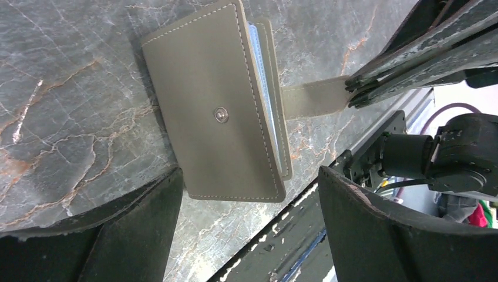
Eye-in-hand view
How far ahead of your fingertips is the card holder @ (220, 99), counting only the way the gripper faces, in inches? approx. 0.8 inches
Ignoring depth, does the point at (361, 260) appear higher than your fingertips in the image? no
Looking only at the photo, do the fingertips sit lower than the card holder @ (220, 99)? yes
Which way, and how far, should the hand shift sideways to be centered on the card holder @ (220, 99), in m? left by 0.015 metres
